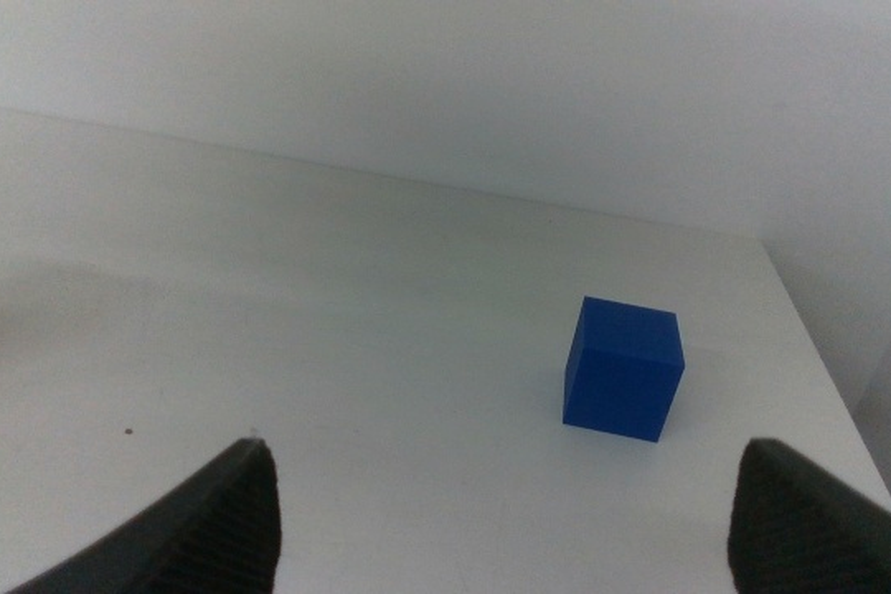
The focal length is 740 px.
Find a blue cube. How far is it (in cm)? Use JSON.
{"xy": [626, 353], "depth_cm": 35.6}
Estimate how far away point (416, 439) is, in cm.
36.0
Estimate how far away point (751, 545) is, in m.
0.111
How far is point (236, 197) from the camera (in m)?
0.558
